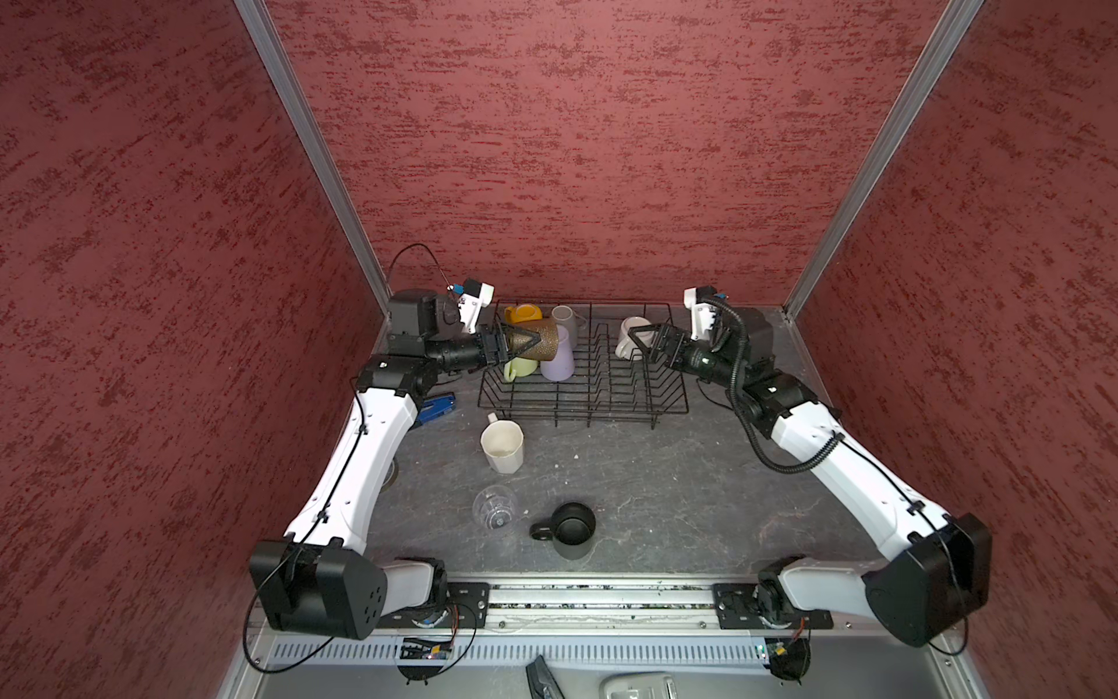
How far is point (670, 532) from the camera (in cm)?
84.4
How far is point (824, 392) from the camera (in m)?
1.125
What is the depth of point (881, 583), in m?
0.452
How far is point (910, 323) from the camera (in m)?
0.847
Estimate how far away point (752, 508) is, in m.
0.881
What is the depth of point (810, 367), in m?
1.182
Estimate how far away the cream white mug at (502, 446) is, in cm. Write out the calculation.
True span ≈ 10.7 cm
Edge pixels: (502, 419), (502, 473)
Apparent span = 473 - 419 = 54 px
Focal length ≈ 420 px
Depth = focal length · true span / apparent span = 420 · 10.7 / 54 = 83.2 cm
